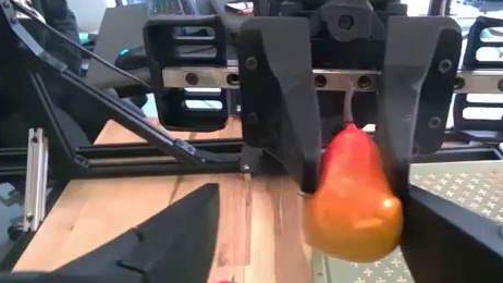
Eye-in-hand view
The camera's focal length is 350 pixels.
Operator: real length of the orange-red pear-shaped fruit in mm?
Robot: It's 31 mm long.
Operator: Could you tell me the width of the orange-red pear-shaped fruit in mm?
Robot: Just about 22 mm.
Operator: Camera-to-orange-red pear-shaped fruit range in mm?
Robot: Approximately 88 mm.
